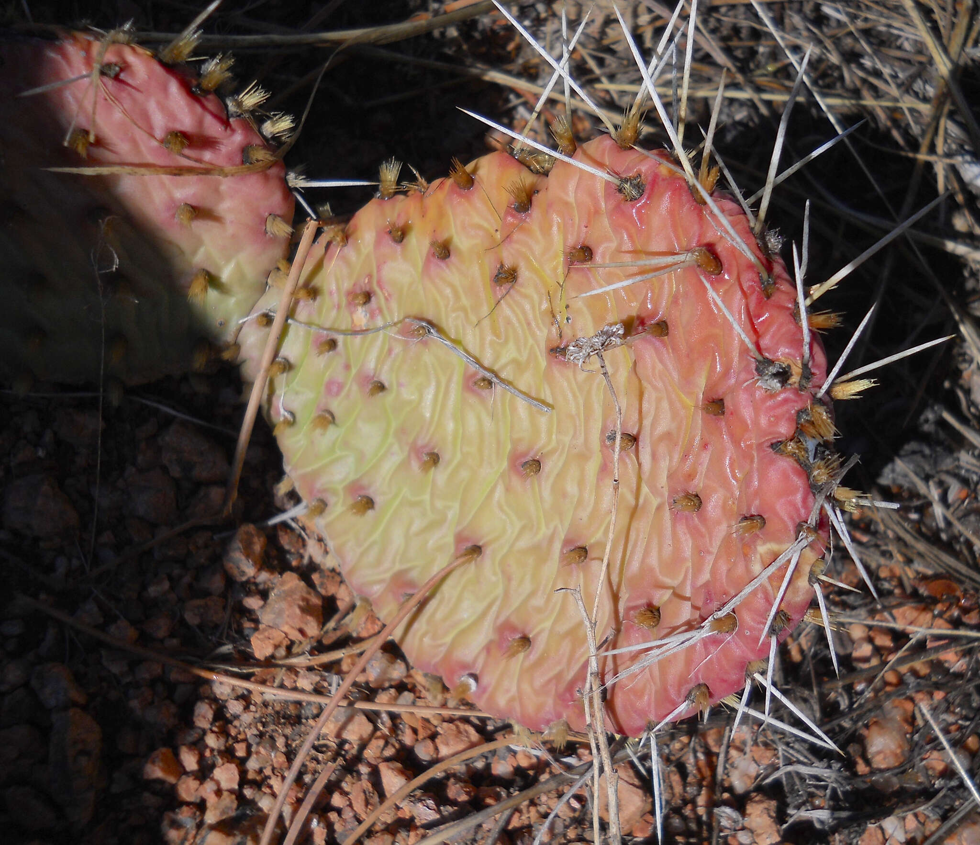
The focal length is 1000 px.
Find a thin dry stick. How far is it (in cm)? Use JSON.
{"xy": [239, 681], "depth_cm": 19.7}
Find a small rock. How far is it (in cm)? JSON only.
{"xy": [75, 764], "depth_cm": 18.0}
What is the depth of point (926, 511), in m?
0.243
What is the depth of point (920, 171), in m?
0.246
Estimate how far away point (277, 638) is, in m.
0.207
